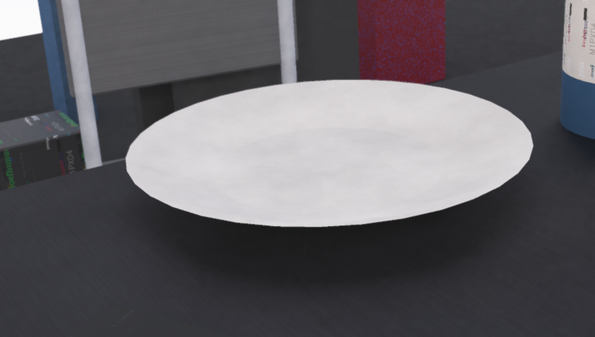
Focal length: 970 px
Query: I'd like the distance from the camera to the spot at 577,128. Give it in mm.
Result: 682 mm
Query: distance from the spot at 245,119 to the plate seen at 329,153? Give it in mm.
Result: 84 mm
Query: How far away from the viewer does the plate seen at 329,153 sit? Give it in mm.
Result: 665 mm
Query: Ranking the spot at 564,88 and the spot at 71,50 by distance from the camera, which comes out farther?
Result: the spot at 71,50
Query: Say the depth of the spot at 406,159. Give it in mm.
Result: 648 mm
